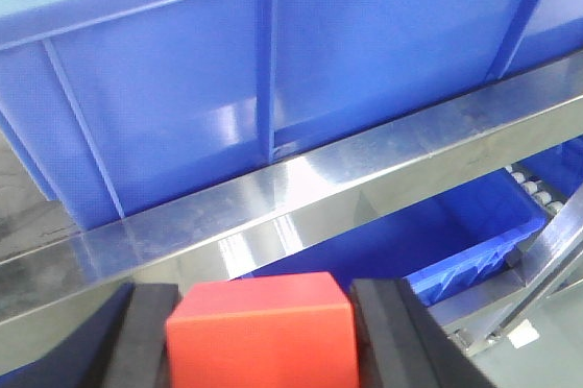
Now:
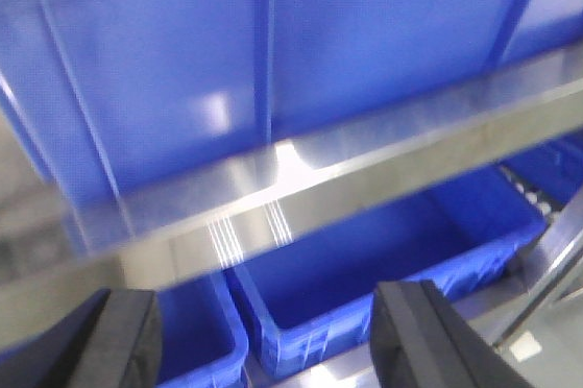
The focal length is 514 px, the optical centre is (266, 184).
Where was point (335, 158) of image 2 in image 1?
[336, 176]
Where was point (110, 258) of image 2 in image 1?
[120, 278]
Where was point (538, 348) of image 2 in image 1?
[536, 336]
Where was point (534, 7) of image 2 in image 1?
[541, 13]
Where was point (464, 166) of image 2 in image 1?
[466, 176]
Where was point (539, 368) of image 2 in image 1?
[536, 355]
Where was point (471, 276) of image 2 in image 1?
[471, 271]
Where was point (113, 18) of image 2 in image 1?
[115, 49]
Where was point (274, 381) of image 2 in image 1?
hidden
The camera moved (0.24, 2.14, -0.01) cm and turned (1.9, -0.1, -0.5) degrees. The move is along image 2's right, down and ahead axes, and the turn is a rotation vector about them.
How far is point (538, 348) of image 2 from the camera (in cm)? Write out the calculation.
Match in image 1: (536, 336)
Lens distortion: small
Corrected for the turn = (536, 336) rotated by (-1.9, 0.1, 0.5) degrees = (539, 357)
Parallax in y = 357 - 348 = 9 px, too small to triangulate
Depth by eye ≈ 112.5 cm
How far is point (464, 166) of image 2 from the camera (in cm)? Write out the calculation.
Match in image 1: (466, 176)
Lens distortion: small
Corrected for the turn = (466, 176) rotated by (-1.9, 0.1, 0.5) degrees = (467, 195)
Parallax in y = 195 - 166 = 29 px
Pixels from centre = 195 - 184 = 11 px
Depth = (focal length * move down - pixels from centre * move ahead) / parallax = (514 * 2.14 - 11 * (-0.01)) / 29 = (1099.96 - (-0.11)) / 29 = 1100.07 / 29 = 37.9 cm
